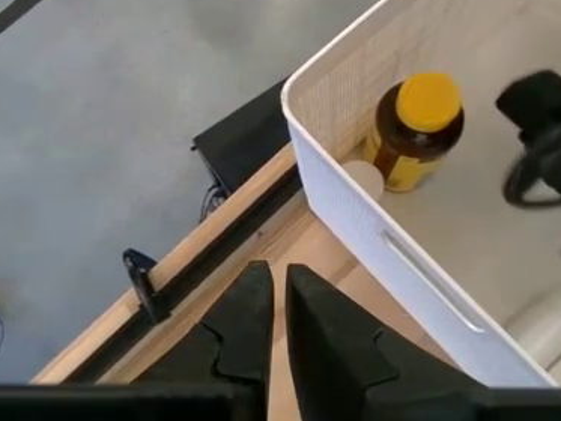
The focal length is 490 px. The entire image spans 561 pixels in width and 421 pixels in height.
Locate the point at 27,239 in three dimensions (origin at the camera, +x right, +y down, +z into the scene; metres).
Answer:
(-0.743, 0.086, 1.369)

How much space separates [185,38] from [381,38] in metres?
1.293

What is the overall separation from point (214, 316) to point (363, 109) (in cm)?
38.2

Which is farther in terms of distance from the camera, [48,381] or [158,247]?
[158,247]

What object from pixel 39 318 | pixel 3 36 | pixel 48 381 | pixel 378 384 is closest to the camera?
pixel 378 384

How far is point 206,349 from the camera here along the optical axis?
0.217ft

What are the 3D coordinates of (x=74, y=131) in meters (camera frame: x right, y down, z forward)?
(-0.638, -0.244, 1.450)

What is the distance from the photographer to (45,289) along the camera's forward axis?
4.369ft

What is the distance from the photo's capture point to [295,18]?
1.522 meters

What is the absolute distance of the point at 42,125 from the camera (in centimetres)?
146.0

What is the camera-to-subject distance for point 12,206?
1396 millimetres

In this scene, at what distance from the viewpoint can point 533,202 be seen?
0.501 meters

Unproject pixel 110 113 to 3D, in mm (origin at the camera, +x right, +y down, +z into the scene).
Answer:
(-526, -300, 1460)

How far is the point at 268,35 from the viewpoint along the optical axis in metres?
1.510

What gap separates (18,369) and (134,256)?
3.470 feet

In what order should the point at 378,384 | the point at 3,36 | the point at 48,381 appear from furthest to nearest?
1. the point at 3,36
2. the point at 48,381
3. the point at 378,384

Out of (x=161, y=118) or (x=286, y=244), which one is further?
(x=161, y=118)

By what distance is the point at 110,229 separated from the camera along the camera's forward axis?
1368mm

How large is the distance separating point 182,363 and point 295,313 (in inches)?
1.32

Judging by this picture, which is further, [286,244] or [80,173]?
[80,173]

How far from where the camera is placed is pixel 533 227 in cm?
49.5

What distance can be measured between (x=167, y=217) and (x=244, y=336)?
1.340 m

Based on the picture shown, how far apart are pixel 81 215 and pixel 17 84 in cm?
51.5
